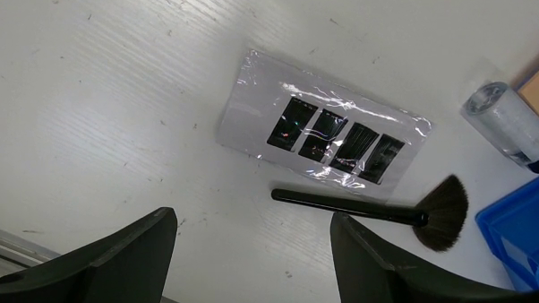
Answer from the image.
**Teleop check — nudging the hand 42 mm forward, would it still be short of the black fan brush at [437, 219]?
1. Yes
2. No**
1

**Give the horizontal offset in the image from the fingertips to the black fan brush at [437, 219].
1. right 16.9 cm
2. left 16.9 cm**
1

